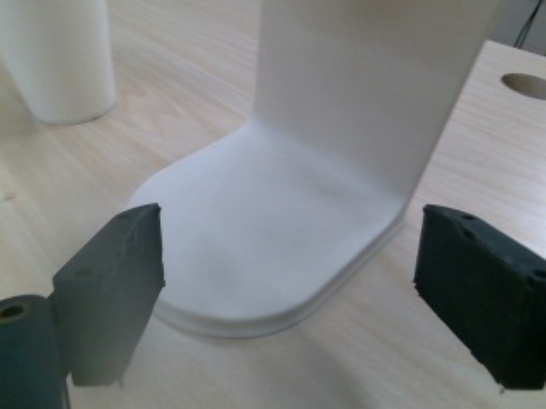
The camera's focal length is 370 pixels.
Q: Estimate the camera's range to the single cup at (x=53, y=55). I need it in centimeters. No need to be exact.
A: 20cm
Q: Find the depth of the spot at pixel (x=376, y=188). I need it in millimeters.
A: 180mm
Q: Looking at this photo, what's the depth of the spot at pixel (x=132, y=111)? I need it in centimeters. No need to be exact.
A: 25cm
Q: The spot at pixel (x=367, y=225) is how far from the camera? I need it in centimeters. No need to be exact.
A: 17cm
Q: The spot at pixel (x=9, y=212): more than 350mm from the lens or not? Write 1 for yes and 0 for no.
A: 0
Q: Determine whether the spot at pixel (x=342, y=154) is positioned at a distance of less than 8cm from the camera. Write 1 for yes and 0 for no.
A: 0
